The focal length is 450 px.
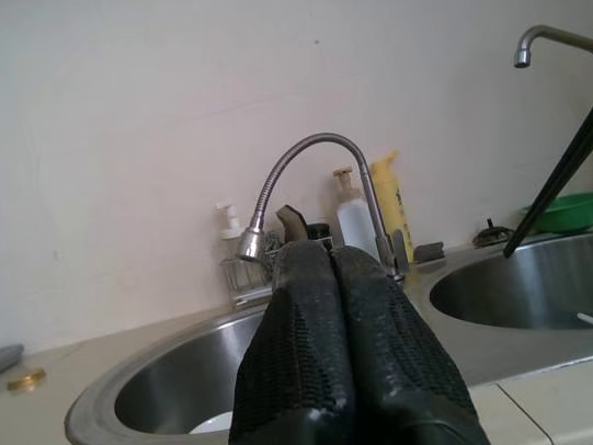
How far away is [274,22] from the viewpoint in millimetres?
808

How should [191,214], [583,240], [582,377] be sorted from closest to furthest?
[582,377] < [583,240] < [191,214]

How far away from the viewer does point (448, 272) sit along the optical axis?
666 millimetres

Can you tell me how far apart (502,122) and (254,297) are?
1.774 feet

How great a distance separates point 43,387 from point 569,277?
0.767 metres

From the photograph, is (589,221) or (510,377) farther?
(589,221)

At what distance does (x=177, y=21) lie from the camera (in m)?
0.814

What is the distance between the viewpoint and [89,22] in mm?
823

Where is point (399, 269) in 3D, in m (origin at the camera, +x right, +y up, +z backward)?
(0.154, -0.070, -0.669)

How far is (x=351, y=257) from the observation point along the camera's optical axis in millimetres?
83

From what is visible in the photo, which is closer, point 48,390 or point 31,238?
point 48,390

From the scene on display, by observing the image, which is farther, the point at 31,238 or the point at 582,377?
the point at 31,238

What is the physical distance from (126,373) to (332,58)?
611 millimetres

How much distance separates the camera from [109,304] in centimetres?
81.7

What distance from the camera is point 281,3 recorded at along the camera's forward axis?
80.8 centimetres

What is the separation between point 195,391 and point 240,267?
21.4 cm

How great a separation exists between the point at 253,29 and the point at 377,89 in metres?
0.252

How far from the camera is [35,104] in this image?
32.53 inches

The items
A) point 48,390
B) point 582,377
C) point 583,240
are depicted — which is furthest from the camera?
point 583,240

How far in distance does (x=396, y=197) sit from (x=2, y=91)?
0.751 meters

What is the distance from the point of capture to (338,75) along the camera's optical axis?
2.626ft

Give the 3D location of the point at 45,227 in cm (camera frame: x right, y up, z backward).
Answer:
(-45.9, -0.9, -81.6)

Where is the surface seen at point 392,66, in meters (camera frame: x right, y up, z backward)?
(0.175, 0.284, -0.801)
